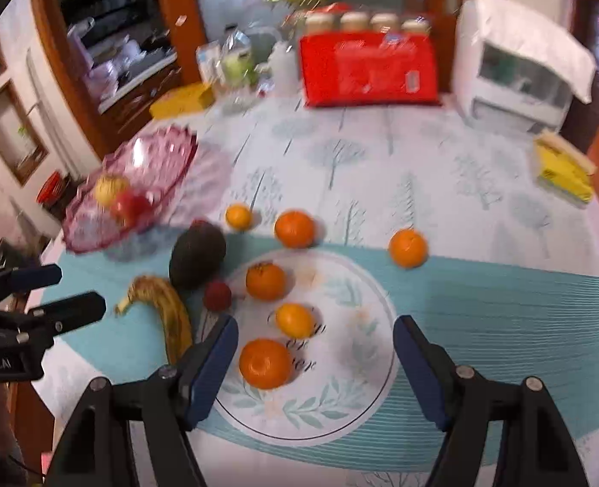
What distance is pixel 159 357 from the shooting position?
0.242 m

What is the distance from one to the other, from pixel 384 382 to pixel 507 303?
16.9cm

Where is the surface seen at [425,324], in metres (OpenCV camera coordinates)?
(0.124, 0.080, 0.229)

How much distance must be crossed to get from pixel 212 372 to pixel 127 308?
284mm

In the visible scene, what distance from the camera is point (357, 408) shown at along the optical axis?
0.195 m

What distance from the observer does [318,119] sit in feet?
1.523

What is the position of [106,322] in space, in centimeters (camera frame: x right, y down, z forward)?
(-26.5, 10.4, 27.4)

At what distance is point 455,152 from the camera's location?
371mm

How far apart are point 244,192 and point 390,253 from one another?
219 mm

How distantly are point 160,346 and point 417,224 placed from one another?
1.104 ft

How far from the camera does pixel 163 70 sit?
1.299 m

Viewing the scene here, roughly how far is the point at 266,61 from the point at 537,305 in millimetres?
758

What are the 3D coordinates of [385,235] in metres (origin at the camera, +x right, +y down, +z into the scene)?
(0.100, -0.009, 0.295)

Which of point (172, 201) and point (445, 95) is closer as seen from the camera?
point (172, 201)

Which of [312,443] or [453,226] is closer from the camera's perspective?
[312,443]

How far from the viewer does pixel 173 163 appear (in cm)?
40.2

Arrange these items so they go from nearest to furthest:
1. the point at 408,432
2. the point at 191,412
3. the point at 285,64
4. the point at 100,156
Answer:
1. the point at 191,412
2. the point at 408,432
3. the point at 285,64
4. the point at 100,156

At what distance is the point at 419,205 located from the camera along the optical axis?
31.5 cm

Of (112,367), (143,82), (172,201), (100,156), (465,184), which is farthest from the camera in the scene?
(143,82)

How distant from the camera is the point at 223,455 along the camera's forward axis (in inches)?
7.06

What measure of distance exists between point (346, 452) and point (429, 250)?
231mm

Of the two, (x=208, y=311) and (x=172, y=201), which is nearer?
(x=208, y=311)

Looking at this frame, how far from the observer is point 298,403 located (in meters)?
0.205
